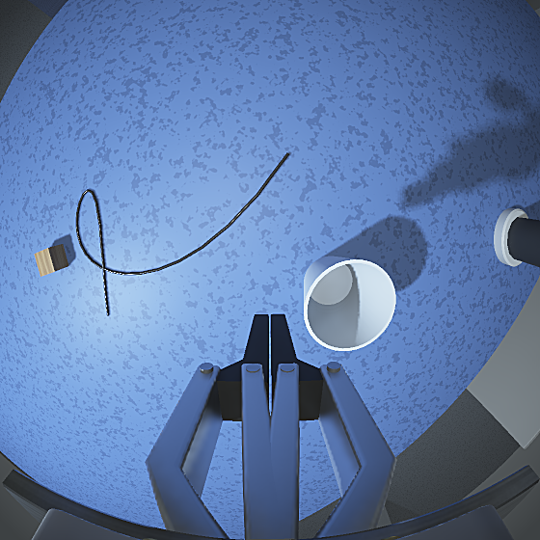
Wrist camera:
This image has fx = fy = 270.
The distance between the lens and the cup near 347,302 is 300 mm.
Of the spot at pixel 158,8 and the spot at pixel 476,372, the lower depth value goes to the spot at pixel 158,8.
The vector from the cup near 347,302 to the spot at pixel 304,331 has a length of 65 mm.
The spot at pixel 226,184 appears at a camera distance of 279 mm.
The block near 51,259 appears at a camera distance of 258 mm.
From the spot at pixel 391,388 to the block near 51,259 it is 506 mm.
The estimated depth of the spot at pixel 304,331 from the camera is 322 mm.
